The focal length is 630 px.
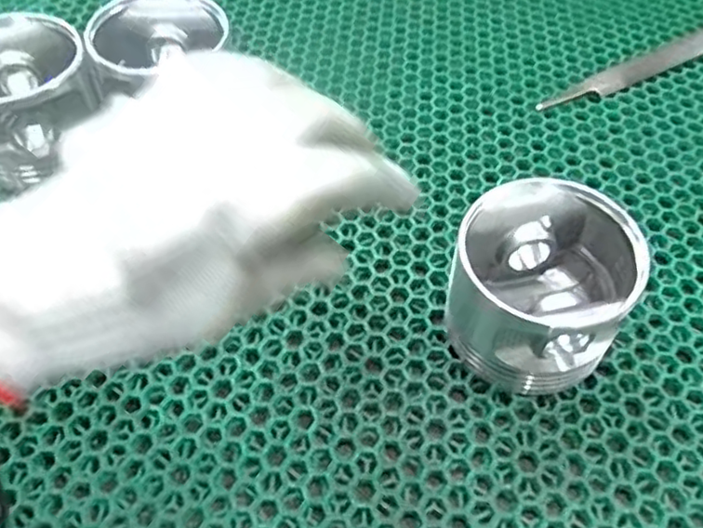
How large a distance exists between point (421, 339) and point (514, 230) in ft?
0.23

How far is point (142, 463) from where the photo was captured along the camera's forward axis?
285 millimetres

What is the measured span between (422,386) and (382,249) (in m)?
0.08

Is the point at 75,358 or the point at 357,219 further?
the point at 357,219

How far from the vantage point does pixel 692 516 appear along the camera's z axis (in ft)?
0.89

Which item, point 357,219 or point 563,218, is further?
point 357,219

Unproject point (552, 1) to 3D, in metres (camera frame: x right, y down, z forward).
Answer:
(0.153, -0.200, 0.482)

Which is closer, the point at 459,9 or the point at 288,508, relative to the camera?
the point at 288,508

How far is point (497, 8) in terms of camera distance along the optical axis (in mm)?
476

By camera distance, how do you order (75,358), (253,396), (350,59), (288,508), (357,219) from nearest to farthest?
(75,358)
(288,508)
(253,396)
(357,219)
(350,59)

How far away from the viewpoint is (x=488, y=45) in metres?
0.45

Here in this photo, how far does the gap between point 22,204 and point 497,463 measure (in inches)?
8.63

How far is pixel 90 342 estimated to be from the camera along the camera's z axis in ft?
0.63

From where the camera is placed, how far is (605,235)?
29.6 cm

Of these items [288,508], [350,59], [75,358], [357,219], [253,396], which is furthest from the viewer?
[350,59]

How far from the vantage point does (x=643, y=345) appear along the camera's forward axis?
0.32 m

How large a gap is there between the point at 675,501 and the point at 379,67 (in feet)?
1.03

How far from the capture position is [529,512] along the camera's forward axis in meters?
0.27

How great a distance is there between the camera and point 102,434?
292 mm

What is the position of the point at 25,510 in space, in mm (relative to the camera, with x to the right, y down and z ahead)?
(-140, 106, 271)

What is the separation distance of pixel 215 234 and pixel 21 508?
171 mm

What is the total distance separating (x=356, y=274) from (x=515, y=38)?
0.23 metres

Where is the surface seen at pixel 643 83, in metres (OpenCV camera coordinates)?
(0.198, -0.123, 0.430)
